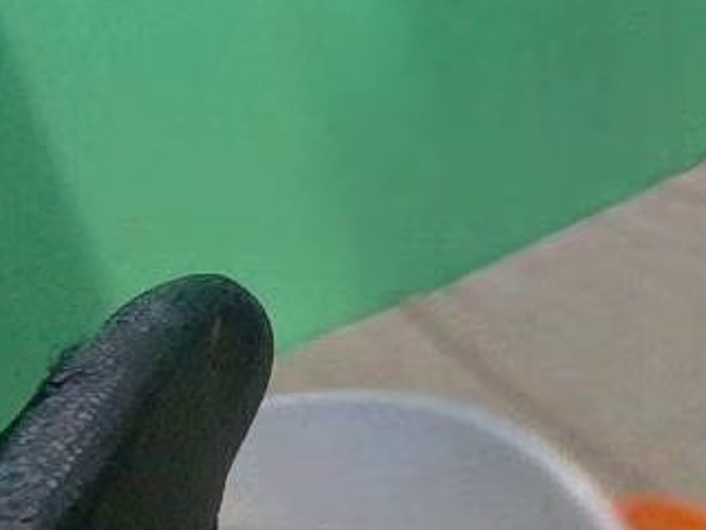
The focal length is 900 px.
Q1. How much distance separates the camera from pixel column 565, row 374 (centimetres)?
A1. 36.3 cm

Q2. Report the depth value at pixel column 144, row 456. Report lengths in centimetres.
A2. 7.2 cm

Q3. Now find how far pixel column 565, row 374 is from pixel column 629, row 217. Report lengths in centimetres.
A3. 13.3 cm

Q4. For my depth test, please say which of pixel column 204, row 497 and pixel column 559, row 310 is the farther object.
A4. Pixel column 559, row 310

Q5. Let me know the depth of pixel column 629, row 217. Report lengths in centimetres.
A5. 45.9 cm

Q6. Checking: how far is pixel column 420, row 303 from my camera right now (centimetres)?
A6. 42.8 cm

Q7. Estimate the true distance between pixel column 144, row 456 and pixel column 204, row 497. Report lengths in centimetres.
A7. 1.5 cm

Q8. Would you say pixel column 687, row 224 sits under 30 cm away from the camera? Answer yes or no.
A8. No

